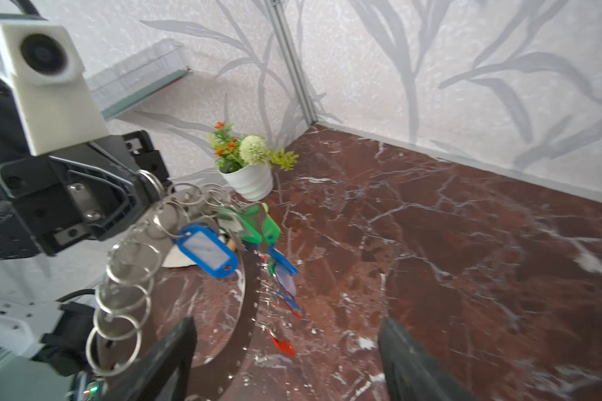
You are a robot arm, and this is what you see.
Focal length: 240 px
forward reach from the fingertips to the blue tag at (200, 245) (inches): 2
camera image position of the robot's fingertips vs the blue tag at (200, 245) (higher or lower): lower
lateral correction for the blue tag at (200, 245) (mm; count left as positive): 51
